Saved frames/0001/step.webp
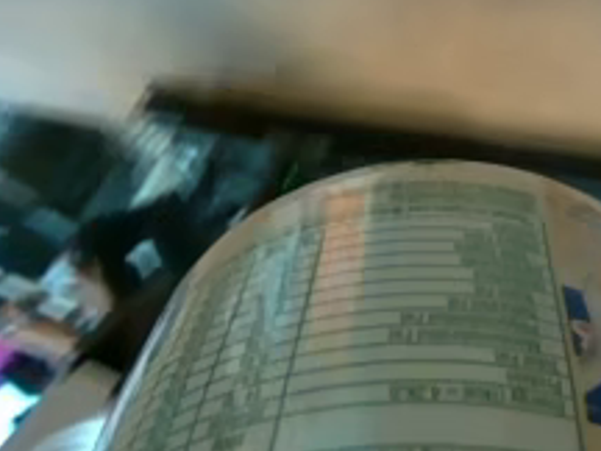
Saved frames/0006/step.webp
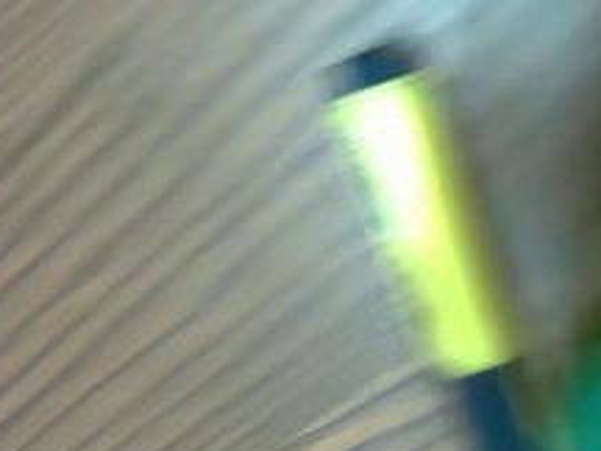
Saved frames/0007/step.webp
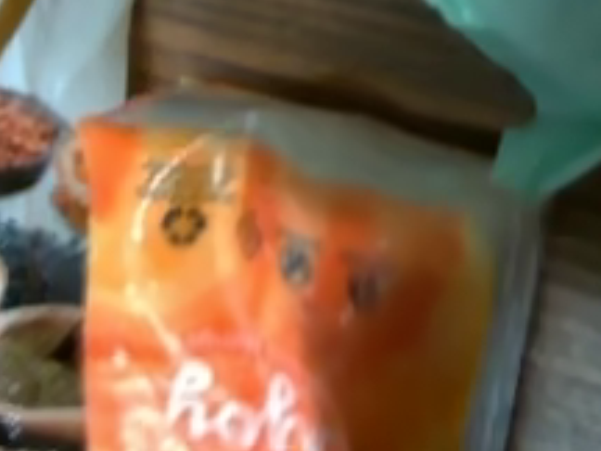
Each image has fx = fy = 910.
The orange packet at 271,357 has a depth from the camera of 0.10 meters.
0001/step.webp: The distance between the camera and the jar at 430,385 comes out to 0.06 meters.
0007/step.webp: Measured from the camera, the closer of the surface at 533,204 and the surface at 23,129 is the surface at 533,204.
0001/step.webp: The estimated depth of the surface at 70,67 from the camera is 0.63 meters.
